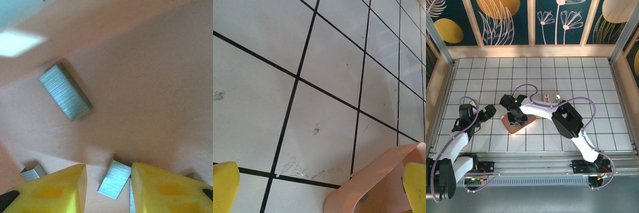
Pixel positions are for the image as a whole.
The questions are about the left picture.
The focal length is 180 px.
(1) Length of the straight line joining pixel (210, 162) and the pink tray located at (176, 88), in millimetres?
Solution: roughly 44mm
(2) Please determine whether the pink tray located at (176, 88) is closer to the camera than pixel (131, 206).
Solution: yep
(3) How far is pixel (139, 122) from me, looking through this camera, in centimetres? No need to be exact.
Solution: roughly 9cm
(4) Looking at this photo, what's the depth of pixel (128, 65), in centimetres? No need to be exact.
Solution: roughly 8cm
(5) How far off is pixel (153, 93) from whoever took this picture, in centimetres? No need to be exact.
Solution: roughly 8cm
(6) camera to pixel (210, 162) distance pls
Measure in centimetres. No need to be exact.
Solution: roughly 9cm
